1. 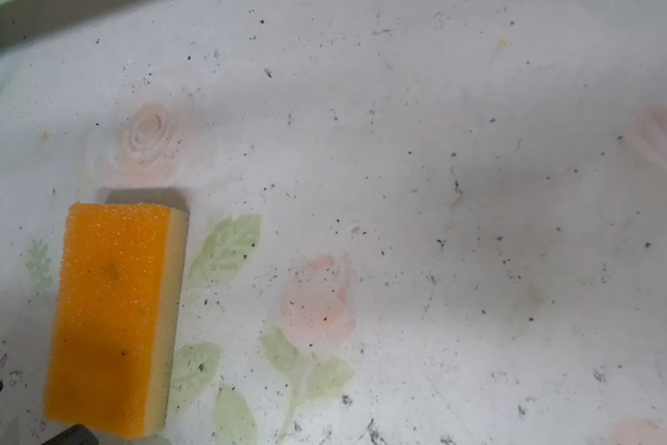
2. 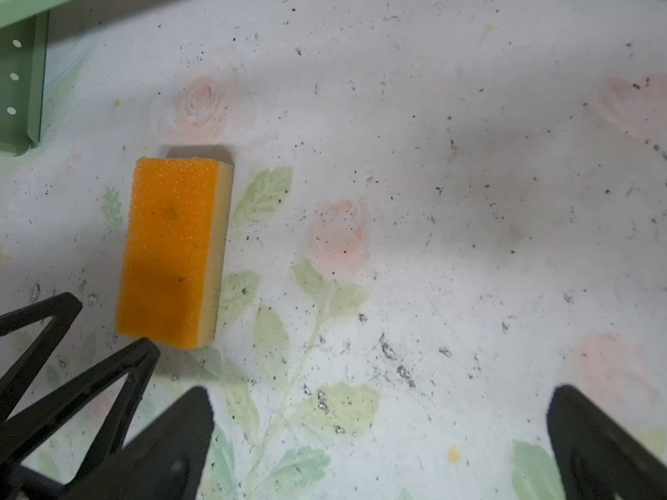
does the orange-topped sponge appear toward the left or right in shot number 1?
left
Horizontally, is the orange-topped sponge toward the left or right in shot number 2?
left
